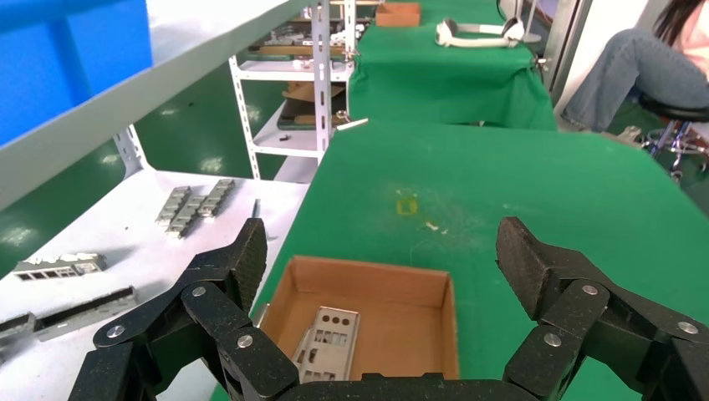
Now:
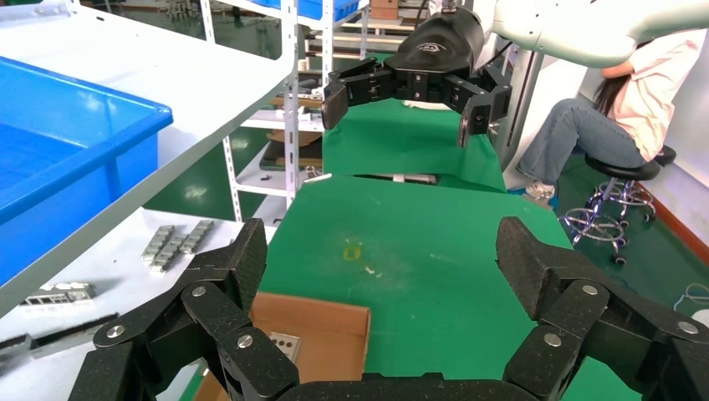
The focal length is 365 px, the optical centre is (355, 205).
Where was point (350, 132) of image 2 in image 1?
[379, 77]
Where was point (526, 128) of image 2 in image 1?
[574, 68]
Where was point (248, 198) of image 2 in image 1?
[267, 160]
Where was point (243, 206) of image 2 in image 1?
[262, 170]
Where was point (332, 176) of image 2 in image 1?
[369, 121]
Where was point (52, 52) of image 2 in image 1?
out of view
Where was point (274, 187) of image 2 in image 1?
[295, 147]
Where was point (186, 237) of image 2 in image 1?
[205, 199]
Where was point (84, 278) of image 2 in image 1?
[93, 248]
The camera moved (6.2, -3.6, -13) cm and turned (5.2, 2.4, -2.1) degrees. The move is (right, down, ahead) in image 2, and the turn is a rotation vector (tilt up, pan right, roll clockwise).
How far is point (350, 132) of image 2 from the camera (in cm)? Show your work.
In image 1: (379, 77)
Lens distortion: small
Without the rotation = (379, 77) rotated by (-5.2, -2.4, 2.1) degrees = (367, 114)
Shift in y = 114 - 132 = -18 px
Pixels from centre = 114 - 205 = -91 px
Depth = (focal length * move down - pixels from centre * move ahead) / shift = (365 * (-3.6) - (-91) * (-13)) / (-18) = (-1314 - 1183) / (-18) = -2497 / (-18) = 138.7 cm
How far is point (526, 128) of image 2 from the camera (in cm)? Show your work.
In image 1: (574, 68)
Lens distortion: small
Without the rotation = (574, 68) rotated by (-5.2, -2.4, 2.1) degrees = (552, 115)
Shift in x = 552 - 526 = 26 px
Pixels from centre = 552 - 355 = 197 px
Depth = (focal length * move right - pixels from centre * move ahead) / shift = (365 * 6.2 - 197 * (-13)) / 26 = (2263 - (-2561)) / 26 = 4824 / 26 = 185.5 cm
